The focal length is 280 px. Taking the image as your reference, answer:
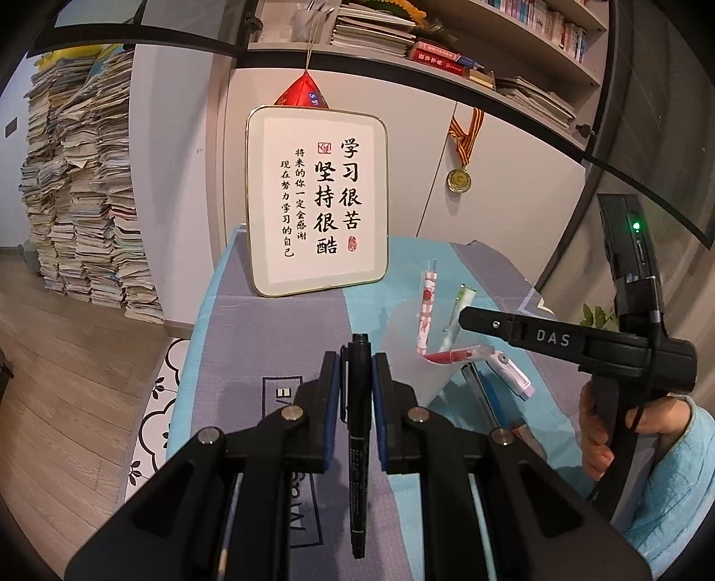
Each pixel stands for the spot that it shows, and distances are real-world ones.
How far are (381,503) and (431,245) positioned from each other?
18.49 inches

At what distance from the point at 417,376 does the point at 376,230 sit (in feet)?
0.784

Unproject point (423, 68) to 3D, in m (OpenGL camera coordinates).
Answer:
(0.147, 0.508, -0.456)

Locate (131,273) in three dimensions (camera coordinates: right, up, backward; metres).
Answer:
(-0.808, 0.065, -0.722)

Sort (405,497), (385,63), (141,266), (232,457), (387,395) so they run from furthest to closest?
(141,266) → (385,63) → (405,497) → (387,395) → (232,457)

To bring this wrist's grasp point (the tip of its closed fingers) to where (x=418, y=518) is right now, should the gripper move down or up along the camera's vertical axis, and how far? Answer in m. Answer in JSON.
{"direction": "down", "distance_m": 0.151}

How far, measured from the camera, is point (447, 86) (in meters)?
0.491

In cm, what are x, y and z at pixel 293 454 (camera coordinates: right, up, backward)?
(-1.8, -4.6, -6.5)

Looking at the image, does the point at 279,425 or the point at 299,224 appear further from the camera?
the point at 299,224

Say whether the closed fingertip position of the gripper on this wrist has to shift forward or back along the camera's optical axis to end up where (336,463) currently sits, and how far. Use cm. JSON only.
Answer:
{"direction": "forward", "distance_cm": 6.6}

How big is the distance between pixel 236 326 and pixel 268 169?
187 millimetres

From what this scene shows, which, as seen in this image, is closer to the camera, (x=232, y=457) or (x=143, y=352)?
(x=232, y=457)

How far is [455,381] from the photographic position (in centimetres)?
28.7

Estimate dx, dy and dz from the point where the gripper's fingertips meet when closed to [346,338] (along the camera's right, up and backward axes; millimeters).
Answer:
(-14, -19, -180)

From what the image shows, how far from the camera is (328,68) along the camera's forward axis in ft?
1.484

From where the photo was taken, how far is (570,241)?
0.777m

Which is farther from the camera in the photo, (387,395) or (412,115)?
(412,115)

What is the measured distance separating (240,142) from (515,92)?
79.6 cm

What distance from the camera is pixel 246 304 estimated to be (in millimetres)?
316

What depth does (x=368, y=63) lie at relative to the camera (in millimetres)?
453

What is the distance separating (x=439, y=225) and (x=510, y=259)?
306 millimetres

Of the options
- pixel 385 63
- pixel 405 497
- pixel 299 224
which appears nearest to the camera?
pixel 405 497

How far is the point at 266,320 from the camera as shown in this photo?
305 millimetres

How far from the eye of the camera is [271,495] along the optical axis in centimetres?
4.7

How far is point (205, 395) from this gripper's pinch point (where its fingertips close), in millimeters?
178

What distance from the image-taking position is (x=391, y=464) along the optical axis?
68 mm

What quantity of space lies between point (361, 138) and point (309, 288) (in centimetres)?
21.6
